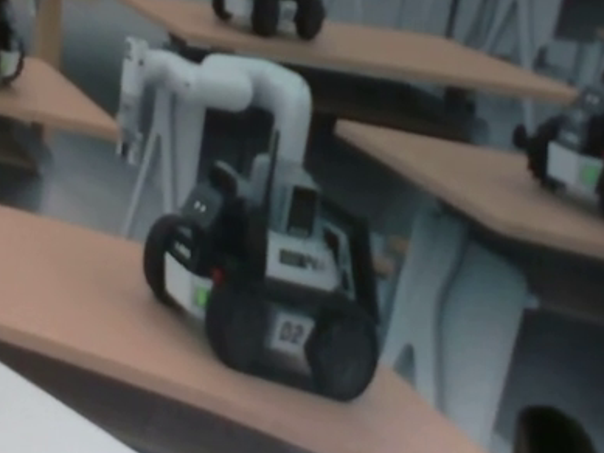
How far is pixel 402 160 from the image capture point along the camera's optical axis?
16.8 cm

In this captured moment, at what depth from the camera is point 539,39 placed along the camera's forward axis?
147 mm

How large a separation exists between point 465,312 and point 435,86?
40 millimetres

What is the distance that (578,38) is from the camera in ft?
0.469

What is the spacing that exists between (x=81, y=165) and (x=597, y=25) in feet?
0.441

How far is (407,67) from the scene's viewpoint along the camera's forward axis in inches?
6.50

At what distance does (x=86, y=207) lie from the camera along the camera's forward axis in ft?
0.762

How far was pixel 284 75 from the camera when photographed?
18.5 centimetres

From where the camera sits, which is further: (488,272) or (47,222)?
(47,222)

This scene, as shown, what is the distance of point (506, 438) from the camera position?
159mm

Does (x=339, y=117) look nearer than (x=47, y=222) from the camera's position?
Yes

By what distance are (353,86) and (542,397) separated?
0.065m

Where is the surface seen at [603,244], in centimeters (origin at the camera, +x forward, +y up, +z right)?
(14.4, -0.3, 4.6)

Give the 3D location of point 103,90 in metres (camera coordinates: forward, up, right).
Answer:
(0.223, 0.032, -0.047)

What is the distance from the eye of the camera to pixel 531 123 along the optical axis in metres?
0.150

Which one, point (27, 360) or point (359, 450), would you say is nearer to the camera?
point (359, 450)

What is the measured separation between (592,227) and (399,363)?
0.047 meters

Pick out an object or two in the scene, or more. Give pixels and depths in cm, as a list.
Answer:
- page (302, 118): 18.3 cm
